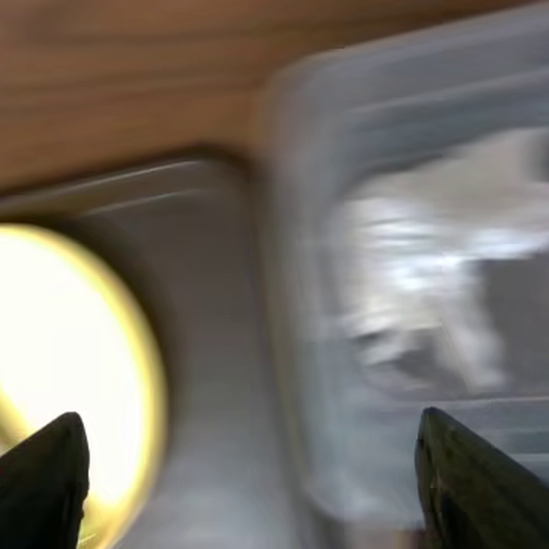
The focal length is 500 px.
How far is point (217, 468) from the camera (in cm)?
24.6
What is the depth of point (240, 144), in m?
0.251
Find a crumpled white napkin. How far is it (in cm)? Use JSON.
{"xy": [446, 260], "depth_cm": 22.0}
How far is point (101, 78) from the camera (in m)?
0.273
